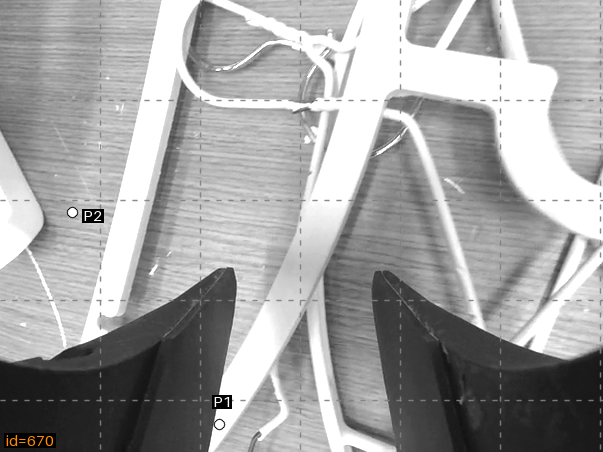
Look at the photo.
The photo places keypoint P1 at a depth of 17.0 centimetres.
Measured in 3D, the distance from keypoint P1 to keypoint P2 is 13.9 centimetres.
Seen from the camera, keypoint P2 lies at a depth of 22.3 centimetres.
